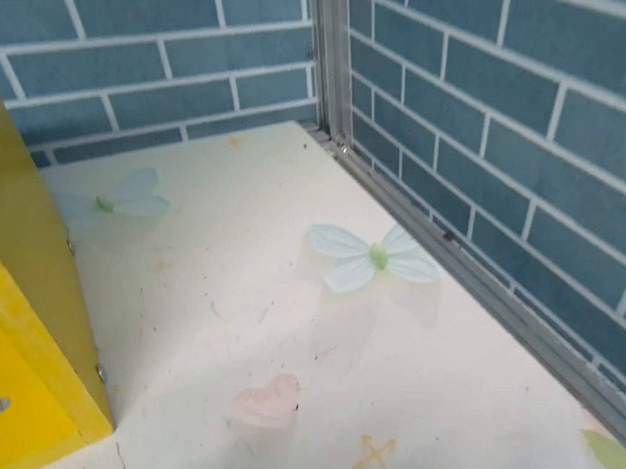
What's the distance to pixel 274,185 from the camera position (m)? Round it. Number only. 0.43
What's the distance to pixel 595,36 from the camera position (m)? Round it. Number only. 0.24
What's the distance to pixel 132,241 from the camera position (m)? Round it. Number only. 0.37
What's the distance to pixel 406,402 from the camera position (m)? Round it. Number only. 0.23
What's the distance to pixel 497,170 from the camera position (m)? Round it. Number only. 0.34
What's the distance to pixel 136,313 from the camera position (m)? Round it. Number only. 0.31
